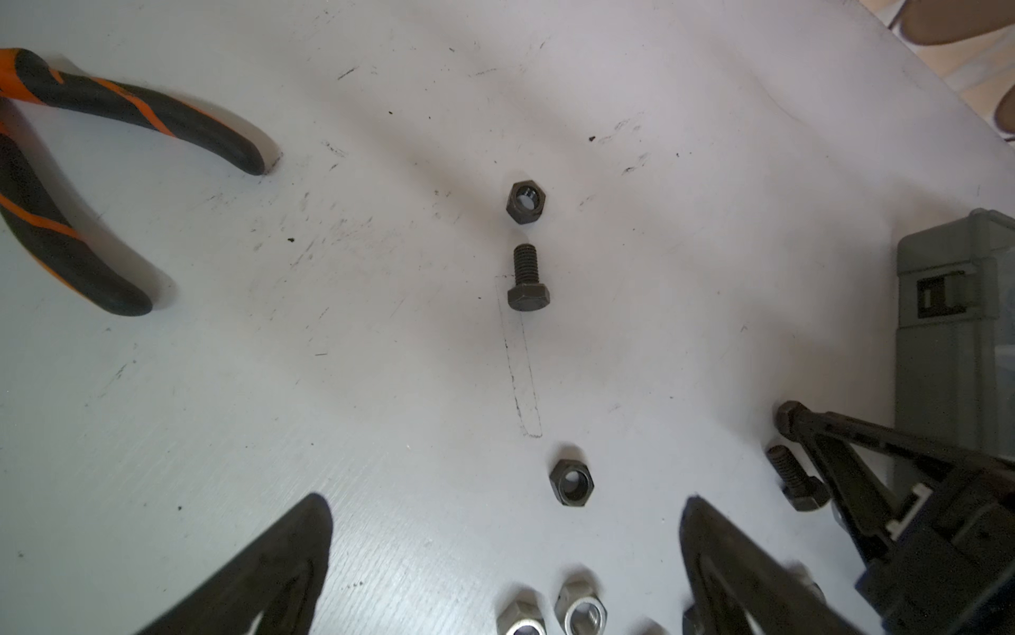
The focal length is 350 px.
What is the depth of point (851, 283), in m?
0.266
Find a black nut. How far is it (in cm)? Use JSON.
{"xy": [572, 483], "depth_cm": 20.0}
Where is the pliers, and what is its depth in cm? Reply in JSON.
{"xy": [160, 107], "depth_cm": 16.5}
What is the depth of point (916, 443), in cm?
16.2
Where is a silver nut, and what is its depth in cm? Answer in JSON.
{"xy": [579, 609], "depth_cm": 18.8}
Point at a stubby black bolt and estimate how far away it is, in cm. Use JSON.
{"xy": [530, 294], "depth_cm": 19.0}
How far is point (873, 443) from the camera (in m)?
0.179
